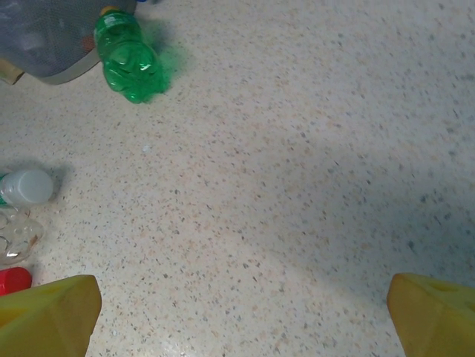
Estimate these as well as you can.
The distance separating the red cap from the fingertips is 12 inches.
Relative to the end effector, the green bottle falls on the left.
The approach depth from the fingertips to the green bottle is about 10 inches.
